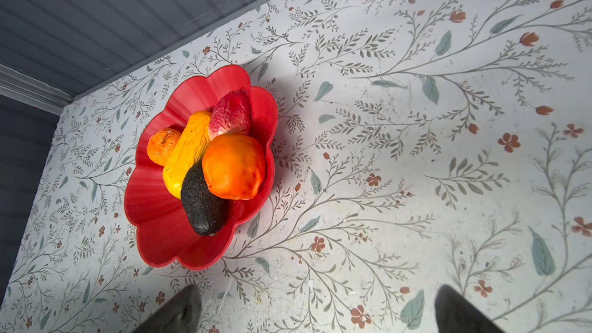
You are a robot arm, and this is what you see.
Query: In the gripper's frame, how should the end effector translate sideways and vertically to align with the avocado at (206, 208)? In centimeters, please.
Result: 14.1 centimeters left; 8.0 centimeters down
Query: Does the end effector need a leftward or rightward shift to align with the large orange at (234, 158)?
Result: left
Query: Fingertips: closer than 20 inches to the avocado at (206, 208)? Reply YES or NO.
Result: YES
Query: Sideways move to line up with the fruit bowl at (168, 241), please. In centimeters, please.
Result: 19.7 centimeters left
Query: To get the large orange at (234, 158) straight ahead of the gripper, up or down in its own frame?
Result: down
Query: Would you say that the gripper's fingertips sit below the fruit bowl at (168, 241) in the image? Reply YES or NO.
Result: YES
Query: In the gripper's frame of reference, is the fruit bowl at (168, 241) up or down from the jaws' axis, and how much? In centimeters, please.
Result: 12.7 centimeters down
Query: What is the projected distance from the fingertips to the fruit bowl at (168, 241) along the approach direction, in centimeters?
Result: 16.4 centimeters
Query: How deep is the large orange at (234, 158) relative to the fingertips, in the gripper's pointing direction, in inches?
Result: 6.8 inches
